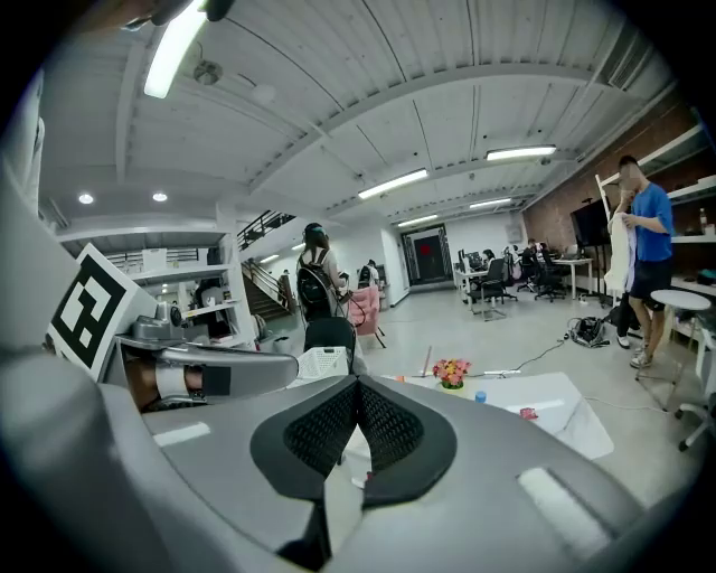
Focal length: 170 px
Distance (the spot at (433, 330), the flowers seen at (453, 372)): 83.1 in.
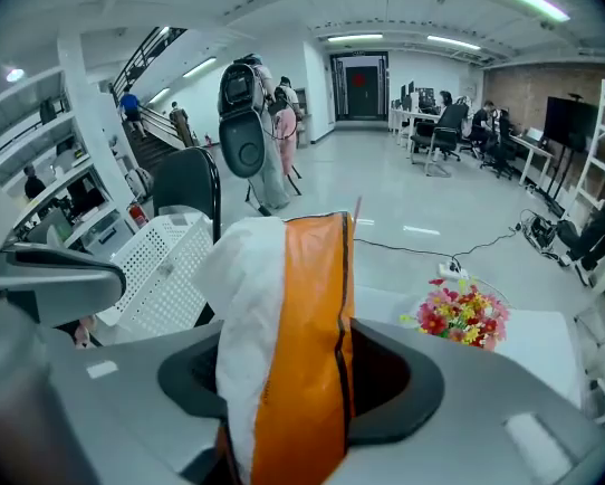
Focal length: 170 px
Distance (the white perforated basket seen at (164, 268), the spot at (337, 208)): 54.2 in.
